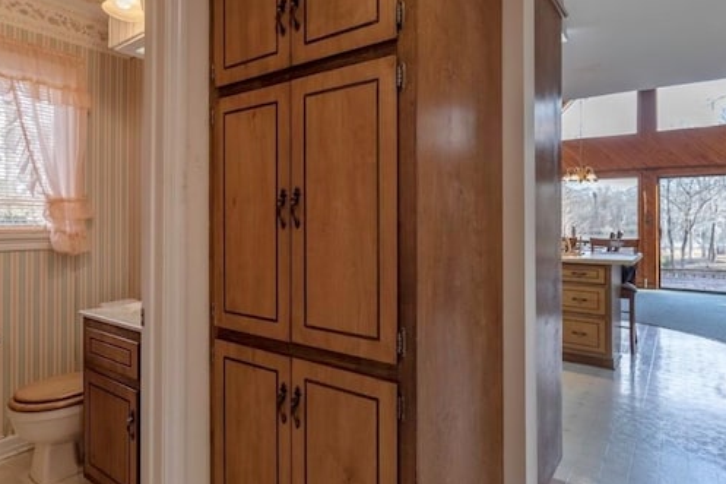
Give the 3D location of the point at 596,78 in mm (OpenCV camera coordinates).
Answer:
(2223, -1559, 4209)

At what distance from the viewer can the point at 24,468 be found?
2428 millimetres

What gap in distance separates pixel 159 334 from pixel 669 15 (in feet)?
11.6

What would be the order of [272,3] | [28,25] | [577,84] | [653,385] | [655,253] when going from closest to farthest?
[272,3] < [28,25] < [653,385] < [577,84] < [655,253]

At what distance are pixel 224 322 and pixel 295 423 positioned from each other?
402 millimetres

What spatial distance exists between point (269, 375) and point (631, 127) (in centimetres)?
953

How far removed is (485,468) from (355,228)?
86 centimetres

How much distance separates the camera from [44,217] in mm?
2611

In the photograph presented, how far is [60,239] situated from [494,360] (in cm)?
250

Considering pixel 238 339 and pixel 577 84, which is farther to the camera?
pixel 577 84

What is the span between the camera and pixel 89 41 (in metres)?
2.73

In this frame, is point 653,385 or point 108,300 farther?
point 653,385

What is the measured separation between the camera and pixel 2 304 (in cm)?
249

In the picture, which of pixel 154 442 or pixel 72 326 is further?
pixel 72 326

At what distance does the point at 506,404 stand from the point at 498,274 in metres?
0.42

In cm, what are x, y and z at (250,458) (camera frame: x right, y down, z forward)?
(-34, 65, 141)

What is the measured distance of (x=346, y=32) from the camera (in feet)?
3.68

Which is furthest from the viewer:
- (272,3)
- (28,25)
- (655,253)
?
(655,253)

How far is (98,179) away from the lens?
2.81 m

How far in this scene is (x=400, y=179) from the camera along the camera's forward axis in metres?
1.06

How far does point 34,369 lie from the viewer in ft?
8.62

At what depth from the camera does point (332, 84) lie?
45.7 inches

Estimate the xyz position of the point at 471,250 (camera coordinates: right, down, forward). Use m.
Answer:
(0.31, 0.02, 1.28)
